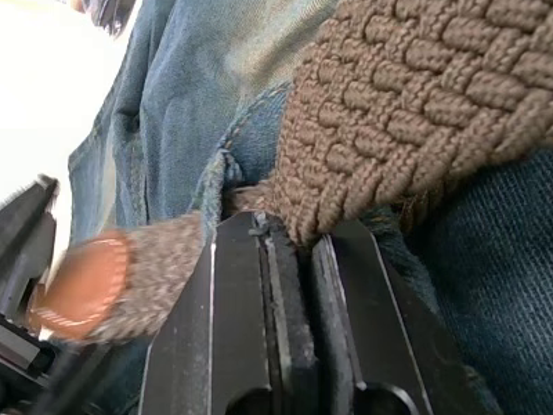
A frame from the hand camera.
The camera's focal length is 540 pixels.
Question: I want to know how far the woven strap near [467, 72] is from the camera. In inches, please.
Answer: It's about 2.6 in away.

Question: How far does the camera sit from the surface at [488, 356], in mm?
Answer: Looks like 91 mm.

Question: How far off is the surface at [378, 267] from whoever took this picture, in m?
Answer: Its depth is about 0.068 m.

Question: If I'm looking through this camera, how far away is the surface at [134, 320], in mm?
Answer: Estimated at 130 mm.

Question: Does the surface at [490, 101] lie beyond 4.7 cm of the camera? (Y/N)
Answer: Y

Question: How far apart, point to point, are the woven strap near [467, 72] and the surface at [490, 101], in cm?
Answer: ~0.5 cm

